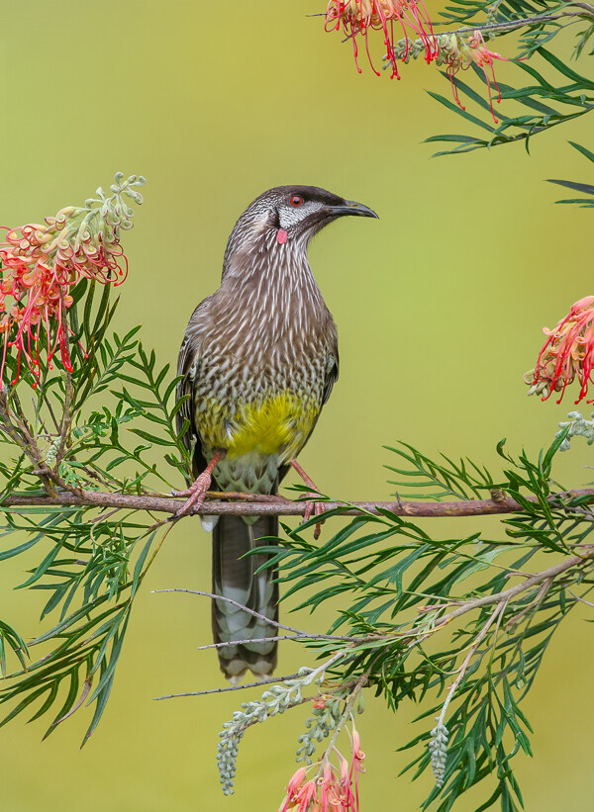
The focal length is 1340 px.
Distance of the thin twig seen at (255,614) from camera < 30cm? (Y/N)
N
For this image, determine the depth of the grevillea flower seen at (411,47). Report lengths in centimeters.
79.4
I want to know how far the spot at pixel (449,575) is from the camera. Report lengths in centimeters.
83.3
